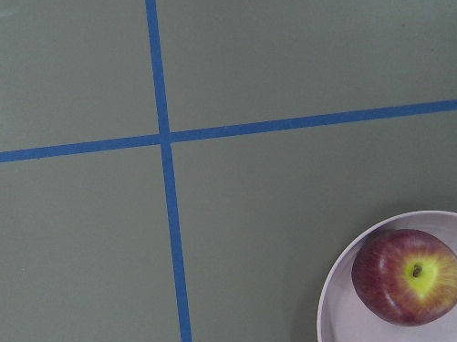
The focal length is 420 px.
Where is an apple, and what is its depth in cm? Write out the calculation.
Pixel: (407, 274)
Edge pixels: (379, 317), (434, 237)
Span in the image = sqrt((434 - 379)**2 + (317 - 237)**2) = 97 px
True span ~ 7.5 cm
Depth = focal length * true span / span in the image = 420 * 7.5 / 97 = 32.5 cm
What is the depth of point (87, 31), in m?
0.418
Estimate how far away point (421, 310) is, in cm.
31.7
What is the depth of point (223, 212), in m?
0.403
